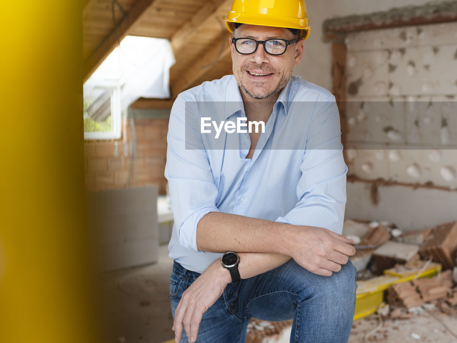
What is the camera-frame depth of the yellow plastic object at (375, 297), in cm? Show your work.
Edges: (386, 275), (354, 319)
Physical span across the line of sight ≈ 33.0 cm
Apparent span = √((386 − 354)² + (319 − 275)²) = 54 px
Focal length ≈ 550 px
Distance = focal length × physical span ÷ apparent span = 550 × 33.0 ÷ 54 = 336.1 cm
